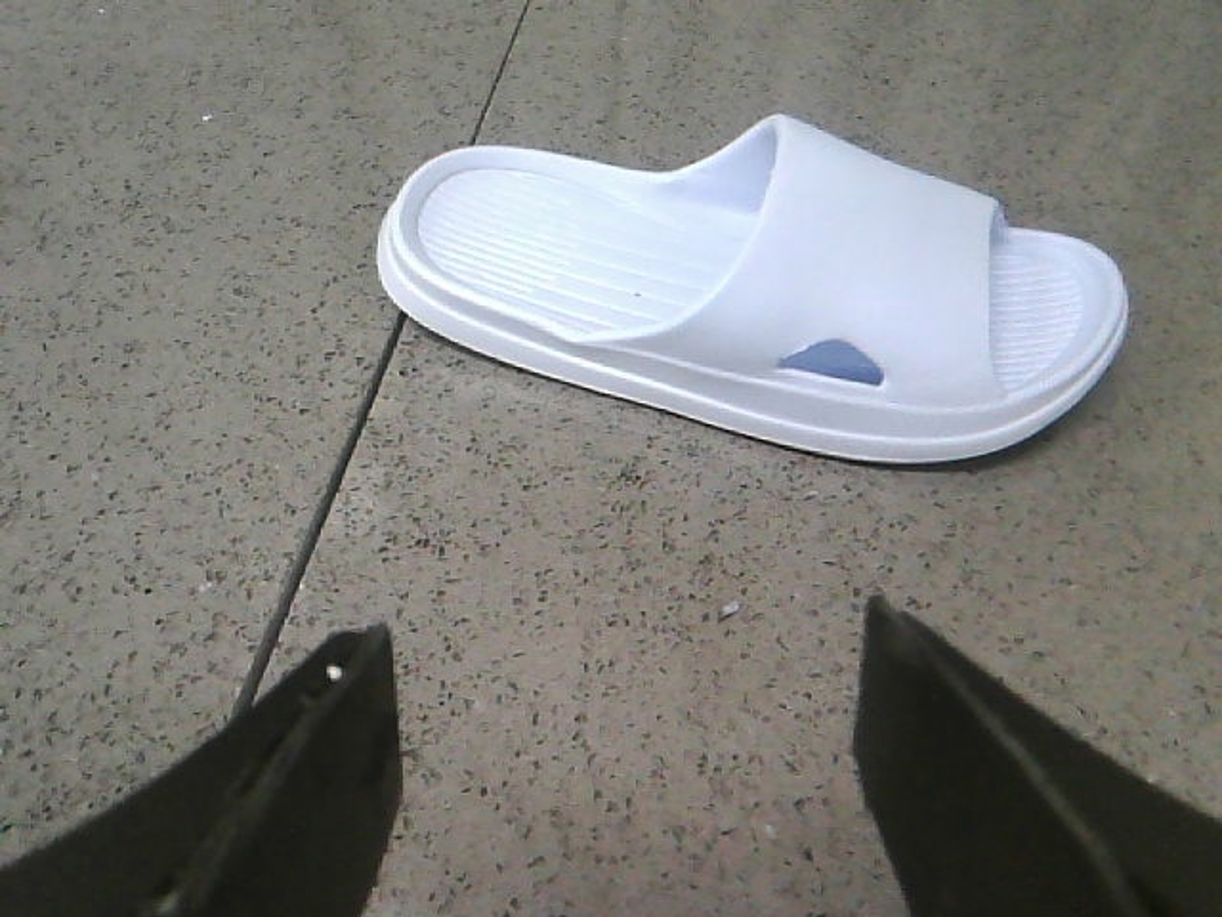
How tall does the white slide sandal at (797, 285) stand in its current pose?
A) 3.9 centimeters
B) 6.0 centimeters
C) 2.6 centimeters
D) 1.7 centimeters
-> B
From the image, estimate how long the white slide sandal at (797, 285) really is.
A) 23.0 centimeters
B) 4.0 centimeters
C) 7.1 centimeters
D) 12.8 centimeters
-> A
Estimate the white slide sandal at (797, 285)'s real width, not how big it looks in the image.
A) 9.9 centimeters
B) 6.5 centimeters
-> A
